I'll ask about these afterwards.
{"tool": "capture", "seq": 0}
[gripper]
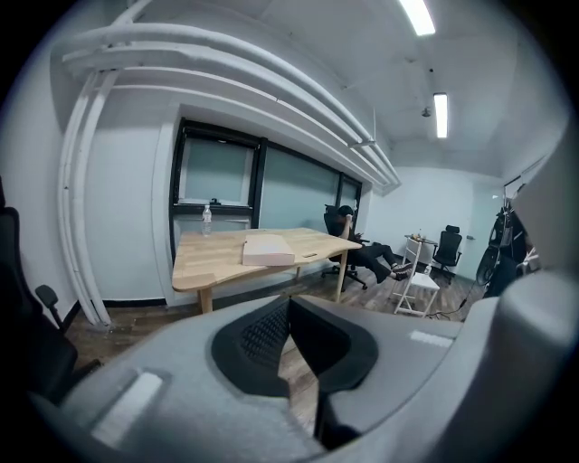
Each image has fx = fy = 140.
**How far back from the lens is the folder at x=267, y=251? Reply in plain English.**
Its depth is about 2.1 ft.

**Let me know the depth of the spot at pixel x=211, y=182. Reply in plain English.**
Looks like 4.3 ft.

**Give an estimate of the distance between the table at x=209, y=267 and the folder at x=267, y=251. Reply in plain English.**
0.9 ft or so.

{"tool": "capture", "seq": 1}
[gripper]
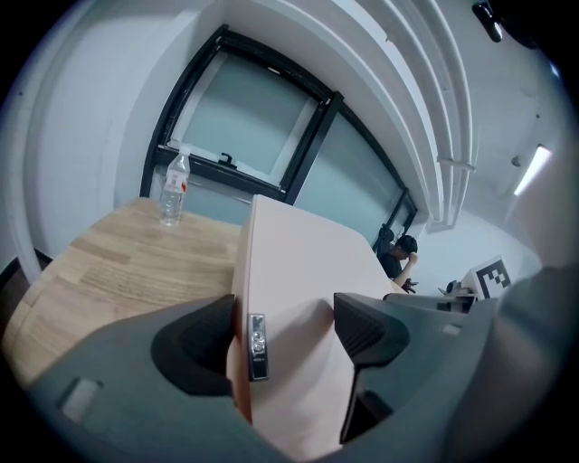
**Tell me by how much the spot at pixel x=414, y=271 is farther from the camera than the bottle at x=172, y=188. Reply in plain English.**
Close to 7.1 ft.

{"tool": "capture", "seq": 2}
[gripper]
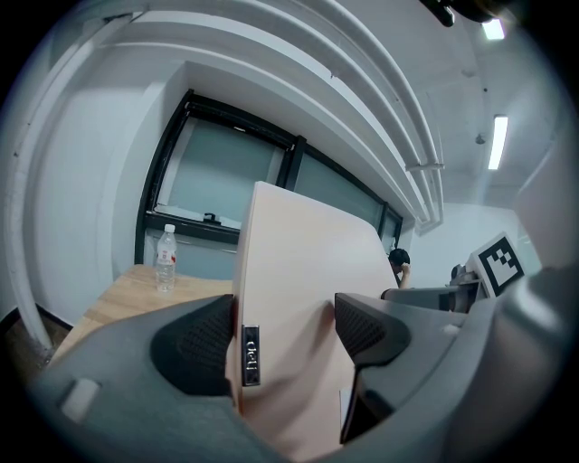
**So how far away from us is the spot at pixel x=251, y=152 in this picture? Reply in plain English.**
It's about 3.1 ft away.

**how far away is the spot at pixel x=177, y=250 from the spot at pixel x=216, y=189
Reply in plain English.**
Estimated: 1.7 ft.

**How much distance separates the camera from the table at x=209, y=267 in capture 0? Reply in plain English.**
It's 1.7 ft away.

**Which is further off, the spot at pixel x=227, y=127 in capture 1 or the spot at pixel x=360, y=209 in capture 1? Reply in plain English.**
I'd go with the spot at pixel x=360, y=209 in capture 1.

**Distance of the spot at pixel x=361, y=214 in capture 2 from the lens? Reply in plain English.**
The spot at pixel x=361, y=214 in capture 2 sits about 5.5 ft away.

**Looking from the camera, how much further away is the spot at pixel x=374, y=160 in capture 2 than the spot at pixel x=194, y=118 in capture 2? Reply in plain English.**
Approximately 1.5 ft.

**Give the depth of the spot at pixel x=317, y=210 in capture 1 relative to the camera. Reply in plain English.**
Roughly 4.0 ft.

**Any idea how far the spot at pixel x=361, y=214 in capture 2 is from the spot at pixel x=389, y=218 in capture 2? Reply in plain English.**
Somewhere around 3.1 ft.

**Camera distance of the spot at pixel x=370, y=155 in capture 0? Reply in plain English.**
Its depth is about 6.3 ft.

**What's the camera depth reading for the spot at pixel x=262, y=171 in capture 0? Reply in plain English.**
Close to 5.1 ft.

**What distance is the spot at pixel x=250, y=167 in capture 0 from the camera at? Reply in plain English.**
Depth: 5.1 ft.

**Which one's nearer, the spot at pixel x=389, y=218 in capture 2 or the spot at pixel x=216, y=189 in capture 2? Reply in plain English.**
It's the spot at pixel x=216, y=189 in capture 2.

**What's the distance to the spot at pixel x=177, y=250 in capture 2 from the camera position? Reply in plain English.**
The spot at pixel x=177, y=250 in capture 2 sits about 2.6 ft away.

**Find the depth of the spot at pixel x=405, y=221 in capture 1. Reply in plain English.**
Looks like 7.2 ft.

